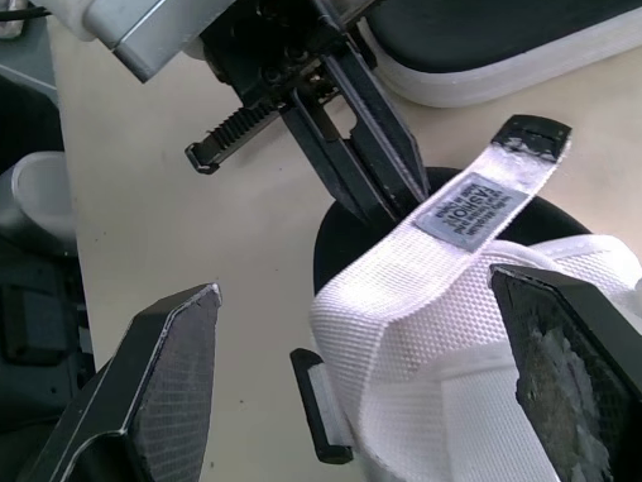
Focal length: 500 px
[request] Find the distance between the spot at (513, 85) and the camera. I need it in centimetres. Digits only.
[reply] 18.0
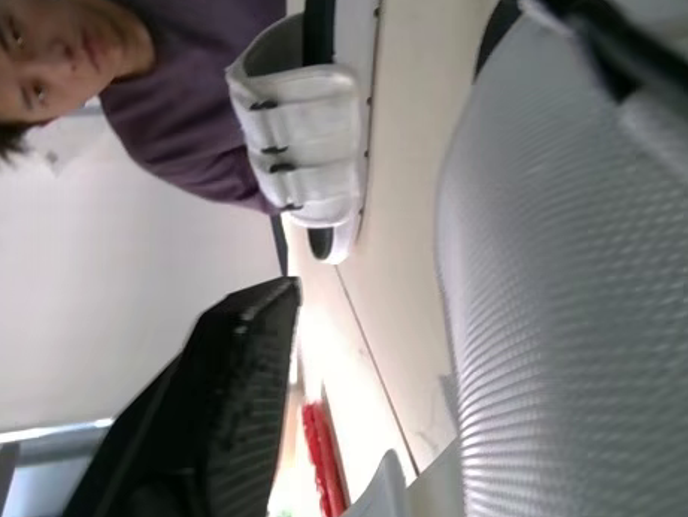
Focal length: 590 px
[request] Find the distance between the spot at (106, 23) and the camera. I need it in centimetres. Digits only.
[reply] 83.7
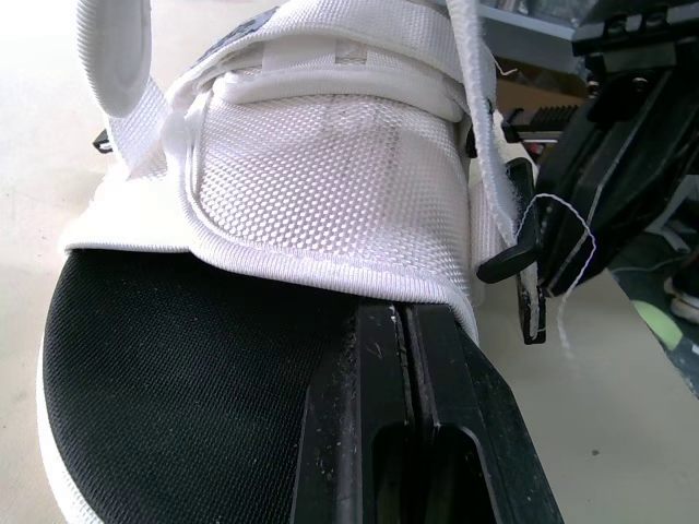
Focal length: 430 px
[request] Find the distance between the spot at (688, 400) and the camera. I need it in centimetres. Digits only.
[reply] 13.1
